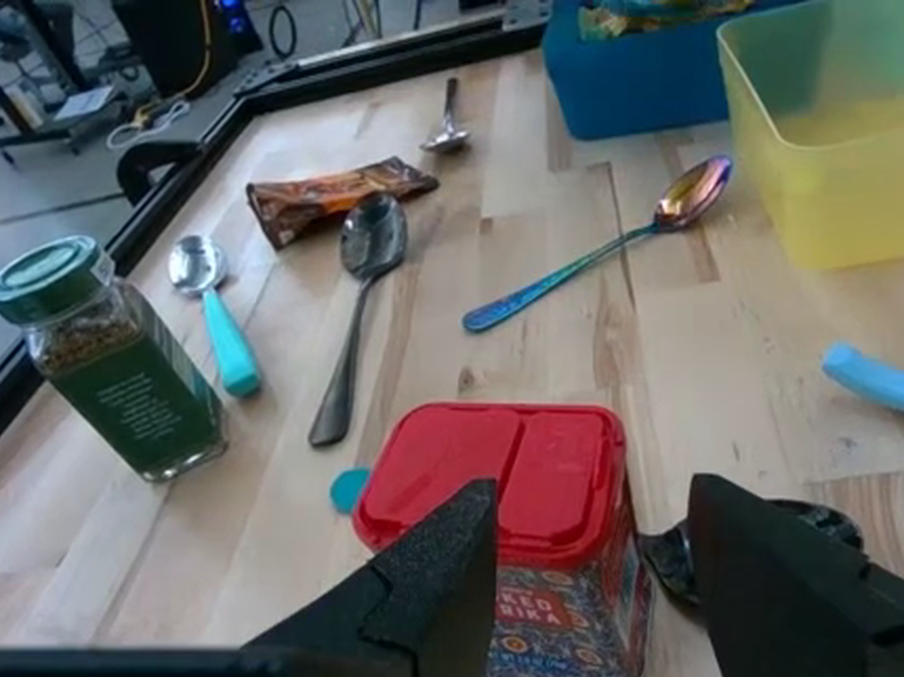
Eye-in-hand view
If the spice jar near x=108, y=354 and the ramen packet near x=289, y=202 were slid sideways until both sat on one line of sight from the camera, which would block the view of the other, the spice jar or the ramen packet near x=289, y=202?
the spice jar

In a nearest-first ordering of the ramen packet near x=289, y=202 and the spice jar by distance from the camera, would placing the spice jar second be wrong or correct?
wrong

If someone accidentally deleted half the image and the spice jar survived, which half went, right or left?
right

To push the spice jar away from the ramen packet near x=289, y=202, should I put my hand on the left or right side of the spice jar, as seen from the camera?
right

